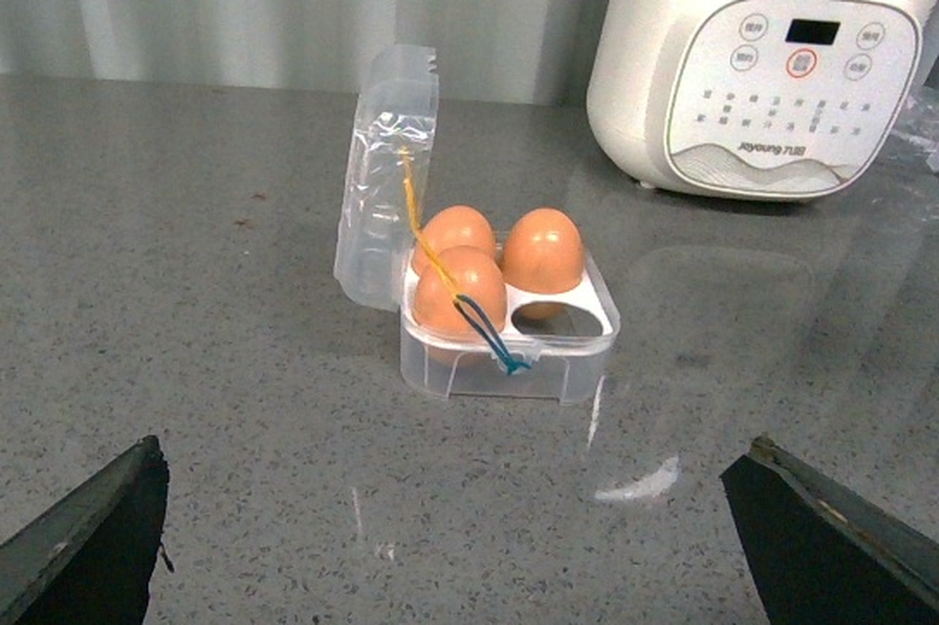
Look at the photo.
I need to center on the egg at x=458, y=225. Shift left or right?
right

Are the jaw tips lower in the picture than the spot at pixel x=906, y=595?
no

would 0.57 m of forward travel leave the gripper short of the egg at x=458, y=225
no

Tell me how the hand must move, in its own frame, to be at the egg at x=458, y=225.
right: 0.027 m, then down: 0.061 m, then forward: 0.240 m

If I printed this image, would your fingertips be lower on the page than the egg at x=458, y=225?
yes

